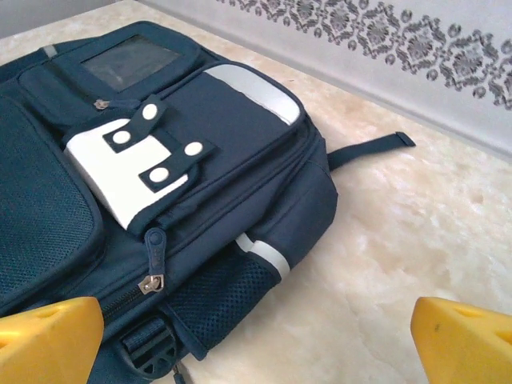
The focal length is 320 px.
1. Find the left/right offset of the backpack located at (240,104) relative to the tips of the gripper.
Left: 0.6in
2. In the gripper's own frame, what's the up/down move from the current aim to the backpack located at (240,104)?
Up: 0.9in
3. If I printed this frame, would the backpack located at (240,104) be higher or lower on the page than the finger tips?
Higher
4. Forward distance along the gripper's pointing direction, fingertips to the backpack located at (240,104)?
8.9in
